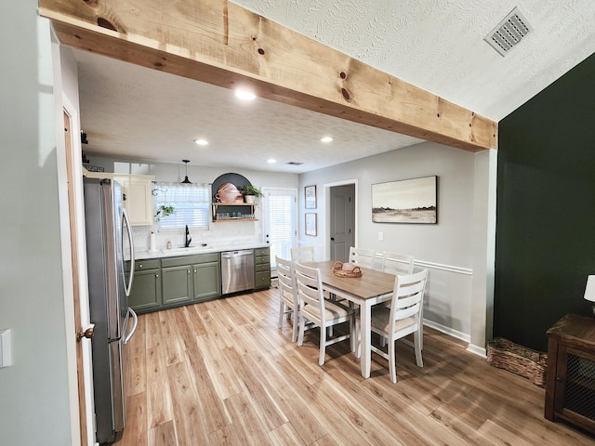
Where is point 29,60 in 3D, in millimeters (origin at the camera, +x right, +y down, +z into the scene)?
(-902, -545, 836)

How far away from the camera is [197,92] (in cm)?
182

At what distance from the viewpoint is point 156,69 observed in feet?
3.54

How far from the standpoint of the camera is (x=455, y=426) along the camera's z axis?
172 cm

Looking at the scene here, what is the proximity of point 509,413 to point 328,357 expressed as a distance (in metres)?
1.44

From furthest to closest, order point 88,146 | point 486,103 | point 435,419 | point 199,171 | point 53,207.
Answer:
point 199,171 → point 88,146 → point 486,103 → point 435,419 → point 53,207

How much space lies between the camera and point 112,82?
1.66 meters

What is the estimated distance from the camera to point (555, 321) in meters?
2.21

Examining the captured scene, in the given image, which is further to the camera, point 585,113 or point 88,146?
point 88,146

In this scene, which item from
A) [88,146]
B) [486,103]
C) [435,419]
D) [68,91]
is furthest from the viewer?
[88,146]

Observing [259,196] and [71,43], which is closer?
[71,43]

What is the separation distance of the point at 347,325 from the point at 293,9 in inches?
129

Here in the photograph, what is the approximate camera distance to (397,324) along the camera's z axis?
89.7 inches

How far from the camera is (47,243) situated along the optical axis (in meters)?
0.88

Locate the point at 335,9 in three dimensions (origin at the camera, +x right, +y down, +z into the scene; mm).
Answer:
(186, -1052, 1227)

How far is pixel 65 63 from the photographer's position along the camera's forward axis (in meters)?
1.21

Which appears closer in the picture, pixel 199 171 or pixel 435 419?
pixel 435 419

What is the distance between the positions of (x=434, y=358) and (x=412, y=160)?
7.78 feet

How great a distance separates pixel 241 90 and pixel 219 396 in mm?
2262

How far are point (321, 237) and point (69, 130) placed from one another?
4.25 metres

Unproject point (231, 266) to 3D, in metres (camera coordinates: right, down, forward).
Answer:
(-1.14, 0.75, 4.32)

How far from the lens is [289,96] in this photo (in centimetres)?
133

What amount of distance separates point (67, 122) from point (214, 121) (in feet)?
3.96
